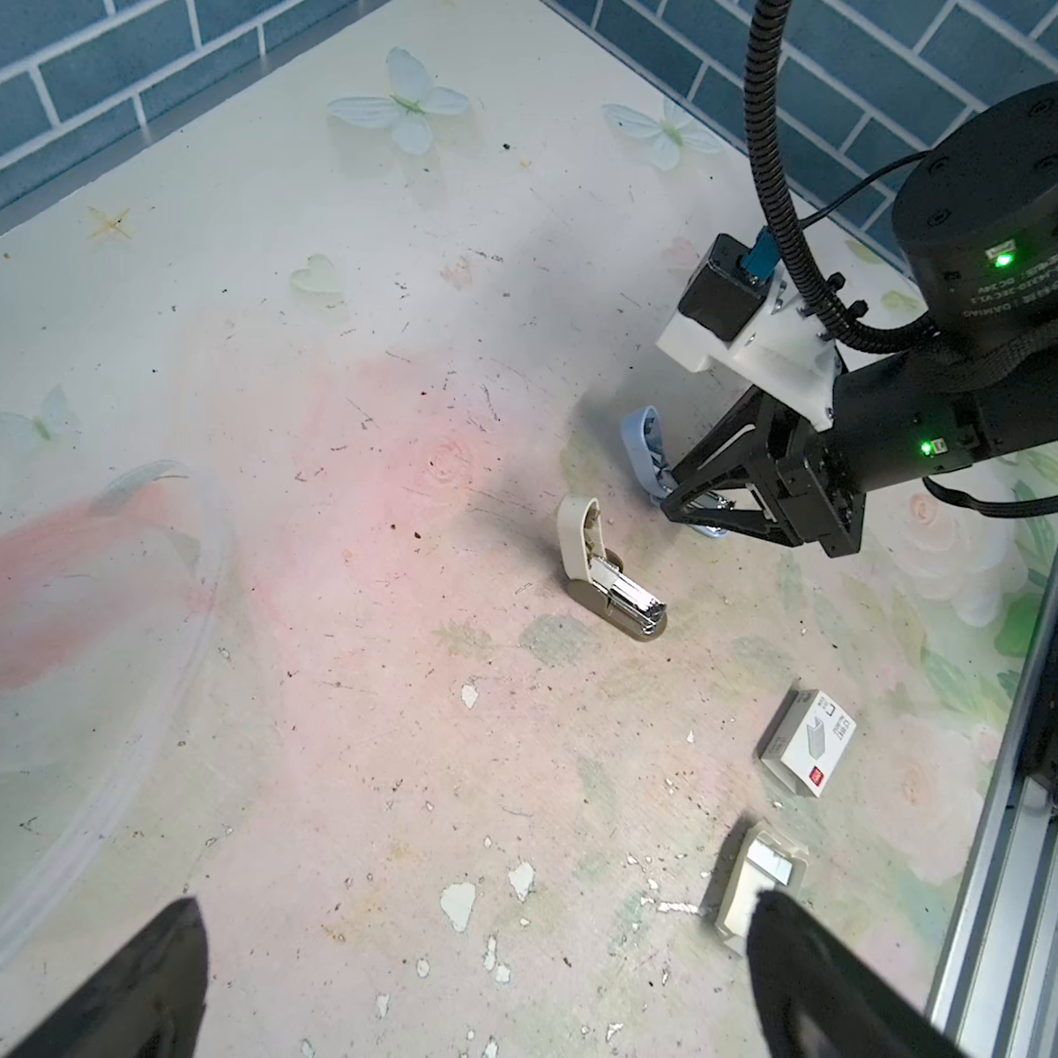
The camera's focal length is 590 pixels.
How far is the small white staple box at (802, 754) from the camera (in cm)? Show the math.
Physical size ≈ 5.8 cm
Edge pixels: (785, 784), (834, 700)
Apparent size = √((834 - 785)² + (784 - 700)²) = 97 px
Depth = focal length × physical size / apparent size = 590 × 5.8 / 97 = 35.3 cm
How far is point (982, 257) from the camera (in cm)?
18.8
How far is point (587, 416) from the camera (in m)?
0.420
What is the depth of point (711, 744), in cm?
36.0
